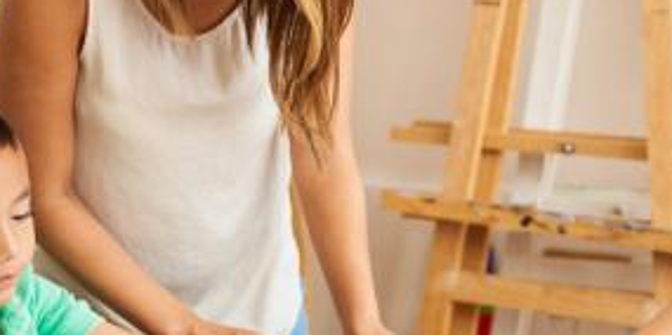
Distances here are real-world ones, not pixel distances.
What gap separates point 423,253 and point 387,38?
17.8 inches

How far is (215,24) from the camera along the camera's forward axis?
147 cm

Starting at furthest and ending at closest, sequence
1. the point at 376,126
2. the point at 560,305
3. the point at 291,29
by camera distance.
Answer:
1. the point at 376,126
2. the point at 560,305
3. the point at 291,29

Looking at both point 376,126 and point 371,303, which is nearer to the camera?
point 371,303

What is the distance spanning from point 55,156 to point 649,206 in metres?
1.31

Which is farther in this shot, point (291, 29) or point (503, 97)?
point (503, 97)

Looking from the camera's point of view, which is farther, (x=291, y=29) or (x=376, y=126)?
(x=376, y=126)

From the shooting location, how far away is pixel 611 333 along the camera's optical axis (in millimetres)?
2590

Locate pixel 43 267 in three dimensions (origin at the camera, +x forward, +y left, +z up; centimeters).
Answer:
(151, 34, -12)

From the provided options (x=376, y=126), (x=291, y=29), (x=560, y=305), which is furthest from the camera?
(x=376, y=126)

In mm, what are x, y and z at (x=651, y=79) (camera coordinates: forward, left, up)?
(2226, -545, 153)

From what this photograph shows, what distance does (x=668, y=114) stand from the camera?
7.23 ft

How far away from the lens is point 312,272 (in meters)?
2.84

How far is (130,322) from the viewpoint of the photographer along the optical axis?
1.43 meters

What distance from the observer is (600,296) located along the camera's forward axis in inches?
90.3

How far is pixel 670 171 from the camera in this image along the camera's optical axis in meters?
2.20

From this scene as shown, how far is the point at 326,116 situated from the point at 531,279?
1.10 metres

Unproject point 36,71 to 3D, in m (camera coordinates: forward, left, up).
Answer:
(1.38, 0.31, 0.10)

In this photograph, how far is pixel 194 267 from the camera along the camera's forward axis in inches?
60.0

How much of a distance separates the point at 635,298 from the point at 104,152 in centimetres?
115

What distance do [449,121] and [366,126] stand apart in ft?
0.68

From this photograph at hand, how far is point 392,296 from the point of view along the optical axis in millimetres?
2745

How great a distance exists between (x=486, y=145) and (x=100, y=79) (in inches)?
44.0
